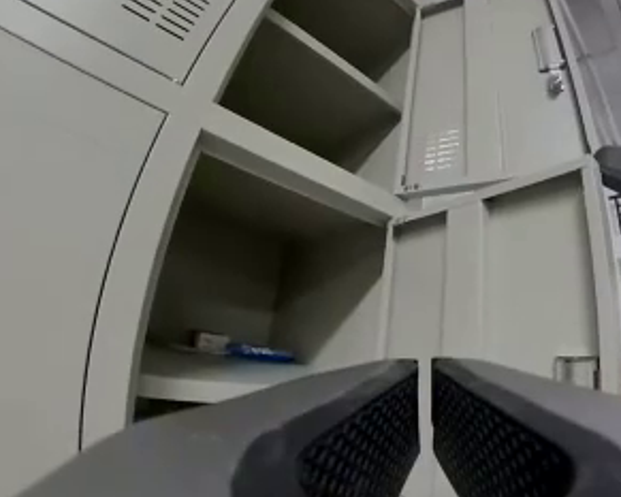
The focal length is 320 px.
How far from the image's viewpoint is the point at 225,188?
18.37 inches

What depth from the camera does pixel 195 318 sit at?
0.649m

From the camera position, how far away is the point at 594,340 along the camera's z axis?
0.167 metres

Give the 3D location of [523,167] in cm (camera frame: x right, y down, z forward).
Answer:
(24.1, -9.0, 30.5)

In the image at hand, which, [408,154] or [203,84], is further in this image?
[408,154]

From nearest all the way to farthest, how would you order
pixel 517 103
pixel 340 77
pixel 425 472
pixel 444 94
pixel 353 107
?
pixel 425 472 < pixel 517 103 < pixel 444 94 < pixel 340 77 < pixel 353 107

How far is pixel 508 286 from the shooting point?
0.792 feet

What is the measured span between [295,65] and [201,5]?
202 millimetres

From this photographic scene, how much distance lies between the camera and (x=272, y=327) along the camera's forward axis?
729mm

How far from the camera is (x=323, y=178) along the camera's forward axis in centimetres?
35.3

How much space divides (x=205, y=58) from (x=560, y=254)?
0.366m

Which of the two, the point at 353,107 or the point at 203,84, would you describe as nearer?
the point at 203,84

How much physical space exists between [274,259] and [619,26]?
5.255m

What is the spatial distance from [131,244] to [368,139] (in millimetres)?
455

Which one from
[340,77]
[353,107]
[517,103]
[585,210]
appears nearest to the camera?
[585,210]

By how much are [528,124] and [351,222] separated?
30.4cm

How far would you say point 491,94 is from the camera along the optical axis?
1.164 ft

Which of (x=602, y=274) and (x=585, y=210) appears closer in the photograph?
(x=602, y=274)

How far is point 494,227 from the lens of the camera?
0.268m

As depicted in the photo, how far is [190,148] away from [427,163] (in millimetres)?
295

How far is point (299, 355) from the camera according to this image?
0.611 metres

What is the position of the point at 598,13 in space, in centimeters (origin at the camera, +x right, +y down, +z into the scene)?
(352.8, -306.1, 234.0)

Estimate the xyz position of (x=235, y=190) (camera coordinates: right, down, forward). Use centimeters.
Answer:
(-10.6, -7.8, 46.5)
